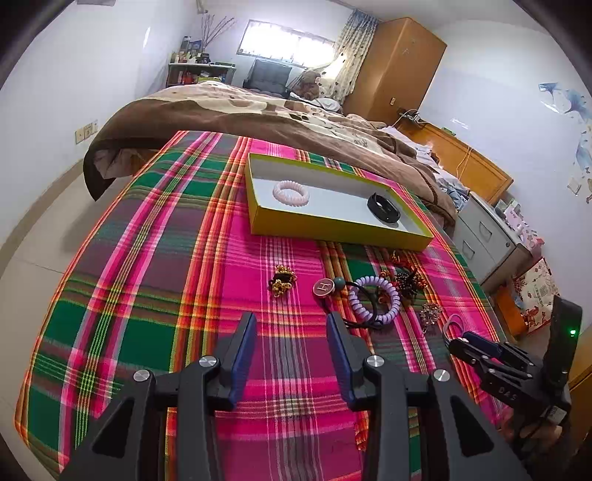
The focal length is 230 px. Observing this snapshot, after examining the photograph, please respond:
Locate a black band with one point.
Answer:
(384, 208)

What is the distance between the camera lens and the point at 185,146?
32.9 cm

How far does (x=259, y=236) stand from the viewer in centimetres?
23.2

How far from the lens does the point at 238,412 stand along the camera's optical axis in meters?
0.114

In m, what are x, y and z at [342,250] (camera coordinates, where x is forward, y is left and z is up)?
(0.261, -0.057, 0.010)

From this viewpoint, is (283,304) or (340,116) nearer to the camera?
(283,304)

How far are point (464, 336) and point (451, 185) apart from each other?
1.371 m

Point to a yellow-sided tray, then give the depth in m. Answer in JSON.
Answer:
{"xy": [333, 225], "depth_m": 0.244}

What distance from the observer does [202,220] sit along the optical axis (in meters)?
0.222

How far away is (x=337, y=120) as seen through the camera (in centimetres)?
129.6

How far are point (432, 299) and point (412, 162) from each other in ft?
4.281

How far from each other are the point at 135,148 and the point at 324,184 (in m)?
0.679

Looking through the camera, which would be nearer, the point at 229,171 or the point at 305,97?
the point at 229,171

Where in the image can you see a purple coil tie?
[374, 299]

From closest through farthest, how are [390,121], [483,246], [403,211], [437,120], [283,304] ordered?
[283,304]
[403,211]
[483,246]
[437,120]
[390,121]

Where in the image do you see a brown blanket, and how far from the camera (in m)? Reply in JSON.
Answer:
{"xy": [229, 111], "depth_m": 0.733}

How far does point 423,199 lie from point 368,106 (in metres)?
1.662

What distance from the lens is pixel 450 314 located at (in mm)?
246

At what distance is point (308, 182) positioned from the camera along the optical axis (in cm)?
35.8

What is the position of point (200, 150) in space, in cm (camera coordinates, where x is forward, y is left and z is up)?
(33.9, 16.1, 18.9)

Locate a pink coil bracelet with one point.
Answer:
[291,192]

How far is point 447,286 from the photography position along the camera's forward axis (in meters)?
0.291
